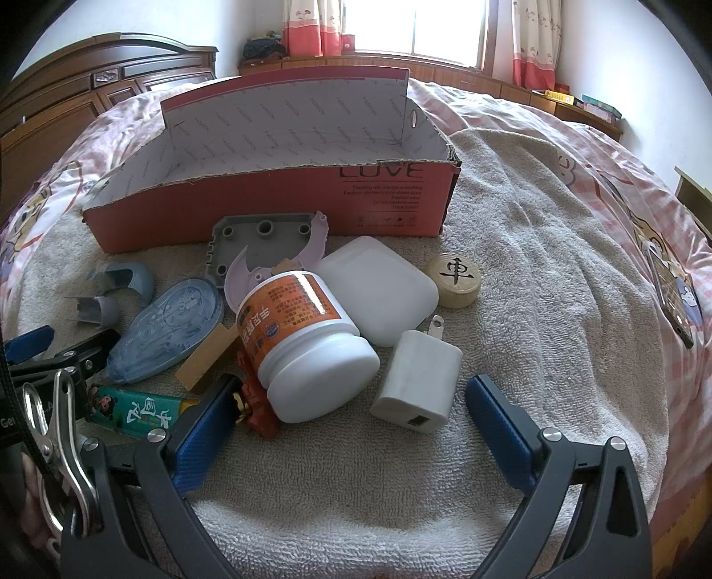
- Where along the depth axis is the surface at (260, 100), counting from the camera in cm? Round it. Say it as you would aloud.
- twenty-three centimetres
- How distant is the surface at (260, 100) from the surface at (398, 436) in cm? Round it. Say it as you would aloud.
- thirty-two centimetres
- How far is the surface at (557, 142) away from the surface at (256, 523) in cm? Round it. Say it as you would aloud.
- sixty centimetres
